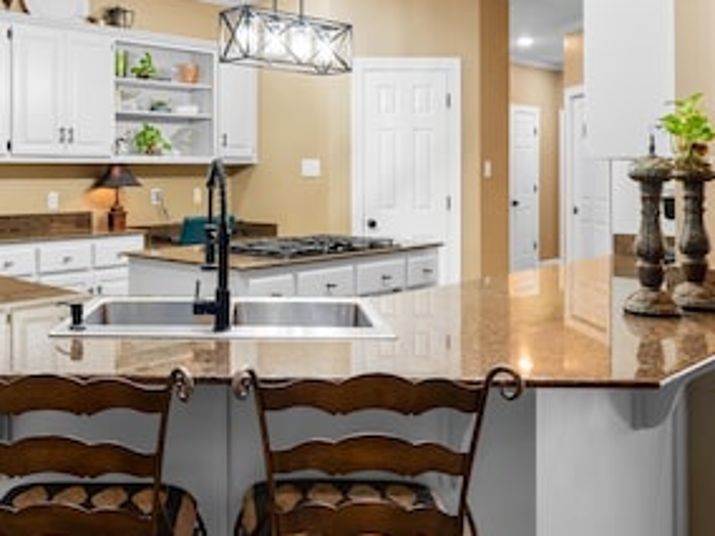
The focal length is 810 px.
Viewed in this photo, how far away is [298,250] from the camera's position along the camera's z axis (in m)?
4.25

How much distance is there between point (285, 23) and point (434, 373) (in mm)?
2675

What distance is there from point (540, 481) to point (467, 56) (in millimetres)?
4546

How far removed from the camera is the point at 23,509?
145cm

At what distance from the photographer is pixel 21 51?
462cm

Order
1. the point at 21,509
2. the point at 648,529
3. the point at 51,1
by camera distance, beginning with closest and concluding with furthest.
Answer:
the point at 21,509 < the point at 648,529 < the point at 51,1

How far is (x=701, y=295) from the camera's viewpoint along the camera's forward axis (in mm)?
2415

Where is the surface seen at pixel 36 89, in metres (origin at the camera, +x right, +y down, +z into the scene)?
(-1.99, -1.10, 4.73)

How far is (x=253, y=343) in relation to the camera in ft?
6.08

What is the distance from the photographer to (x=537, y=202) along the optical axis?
10.0 meters

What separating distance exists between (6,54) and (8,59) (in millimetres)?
33

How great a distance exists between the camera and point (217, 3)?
20.1 ft

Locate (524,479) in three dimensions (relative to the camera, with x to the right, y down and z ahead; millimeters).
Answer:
(336, 433, 1855)

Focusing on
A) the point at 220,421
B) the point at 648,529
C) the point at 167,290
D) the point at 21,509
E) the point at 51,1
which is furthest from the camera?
the point at 51,1

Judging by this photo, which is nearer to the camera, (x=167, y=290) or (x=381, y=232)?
(x=167, y=290)

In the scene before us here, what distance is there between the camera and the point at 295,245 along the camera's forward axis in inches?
179

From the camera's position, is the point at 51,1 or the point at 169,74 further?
the point at 169,74

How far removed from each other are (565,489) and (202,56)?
478 cm

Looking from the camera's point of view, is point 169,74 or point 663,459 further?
point 169,74

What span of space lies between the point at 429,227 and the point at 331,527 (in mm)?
4634

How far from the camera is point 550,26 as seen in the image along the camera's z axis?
7.79 metres

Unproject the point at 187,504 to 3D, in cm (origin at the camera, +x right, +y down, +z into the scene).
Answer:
(-35, 48, 169)

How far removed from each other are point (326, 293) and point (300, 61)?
47.4 inches
